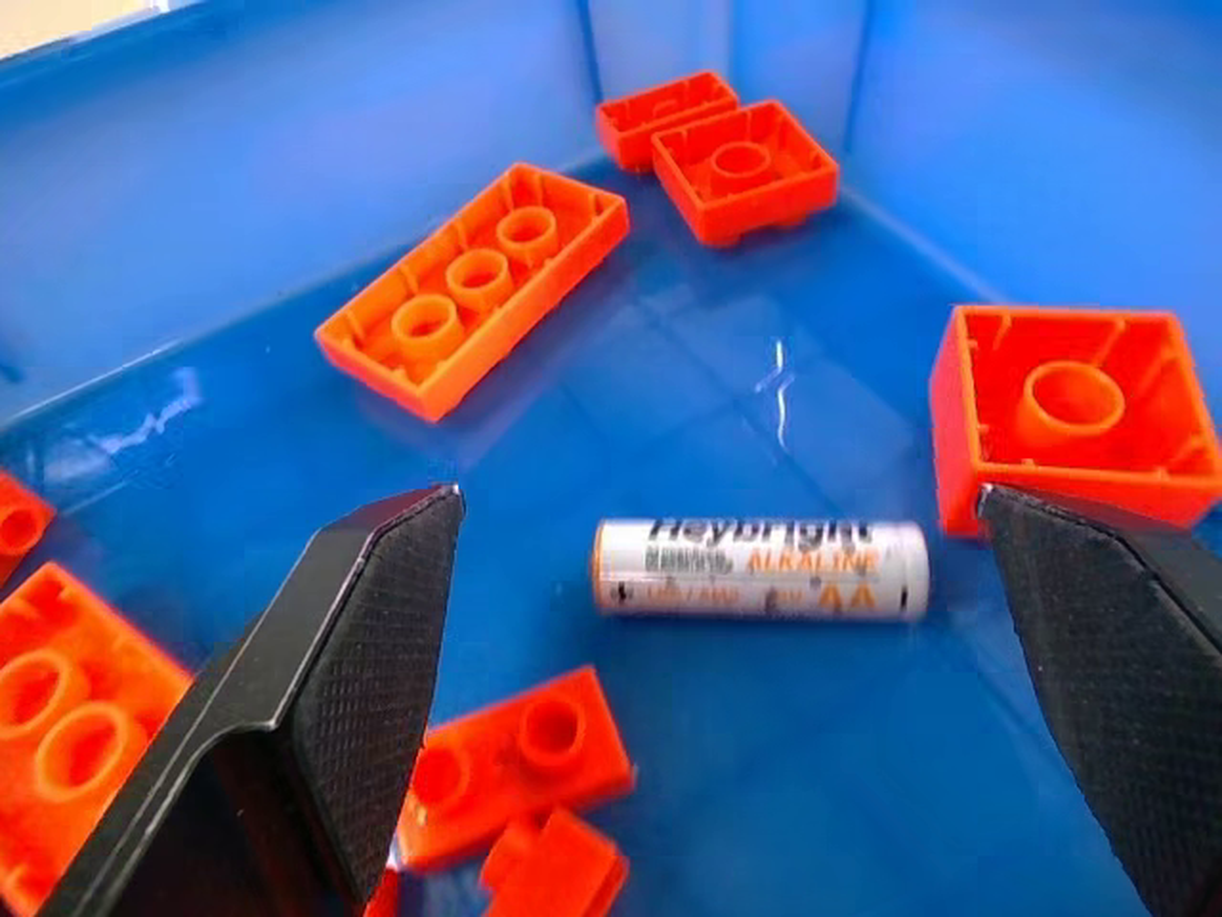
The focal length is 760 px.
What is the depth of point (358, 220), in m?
0.178
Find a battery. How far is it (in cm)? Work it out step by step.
Location: (728, 568)
Opposite edges: (592, 565), (928, 571)
Apparent size = √((928 - 592)² + (571 - 565)²) = 336 px
Actual size ≈ 5.2 cm
Distance = focal length · actual size / apparent size = 760 · 5.2 / 336 = 11.8 cm
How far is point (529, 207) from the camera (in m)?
0.184
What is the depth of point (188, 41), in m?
0.143
